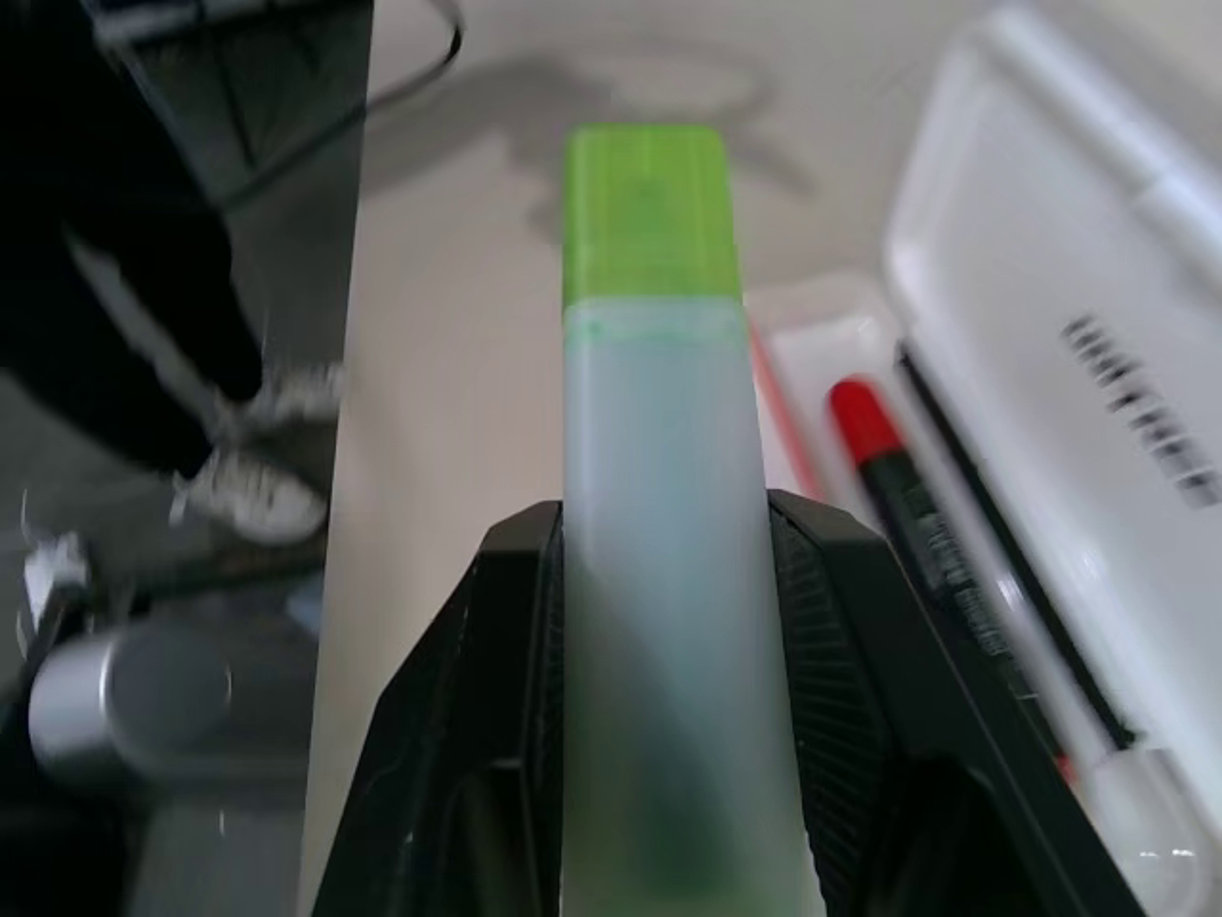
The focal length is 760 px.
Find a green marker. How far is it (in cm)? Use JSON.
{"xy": [680, 772], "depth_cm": 7.7}
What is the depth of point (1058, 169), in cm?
18.1
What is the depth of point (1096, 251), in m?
0.175
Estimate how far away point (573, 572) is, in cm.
8.8
